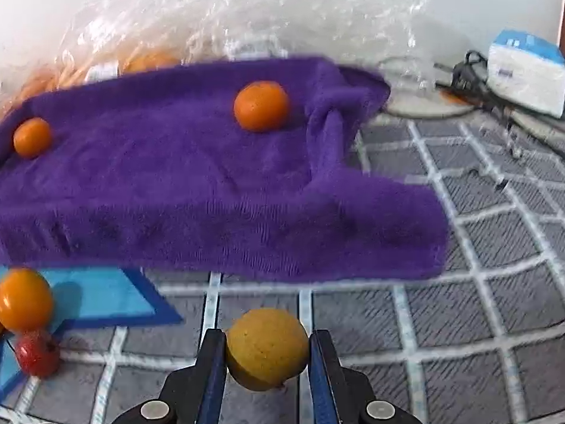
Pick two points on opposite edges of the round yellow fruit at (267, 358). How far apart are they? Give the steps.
Actual span ≈ 2.7 cm
Edge pixels: (266, 307), (268, 390)
Span in pixels = sqrt((268 - 266)^2 + (390 - 307)^2) = 83 px
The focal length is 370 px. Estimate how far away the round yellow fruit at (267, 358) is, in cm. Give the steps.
Depth = focal length * actual span / span in pixels = 370 * 2.7 / 83 = 12.0 cm
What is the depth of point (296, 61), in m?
0.287
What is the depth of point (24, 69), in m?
0.377
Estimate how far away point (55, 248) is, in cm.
18.2
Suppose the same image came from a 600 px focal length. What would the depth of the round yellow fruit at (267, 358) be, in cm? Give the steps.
Depth = focal length * actual span / span in pixels = 600 * 2.7 / 83 = 19.5 cm
